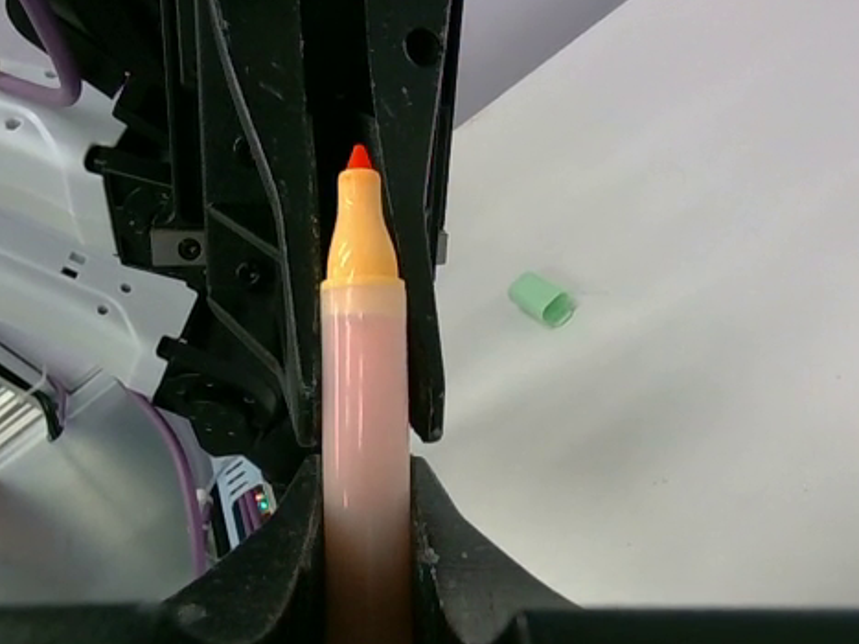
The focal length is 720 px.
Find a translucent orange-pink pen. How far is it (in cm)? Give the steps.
Position in the image: (361, 411)
Opposite edges: (322, 465), (409, 463)
Span in the image = √((409 − 322)² + (465 − 463)²) = 87 px
True span ≈ 1.3 cm
Distance = focal length × true span / span in the image = 720 × 1.3 / 87 = 10.8 cm
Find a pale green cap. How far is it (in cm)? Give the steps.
Position in the image: (543, 300)
Opposite edges: (513, 283), (571, 318)
Span in the image = √((571 − 513)² + (318 − 283)²) = 68 px
True span ≈ 4.6 cm
Distance = focal length × true span / span in the image = 720 × 4.6 / 68 = 48.7 cm
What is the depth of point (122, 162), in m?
0.281
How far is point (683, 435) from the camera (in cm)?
38.0
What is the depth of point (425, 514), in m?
0.111
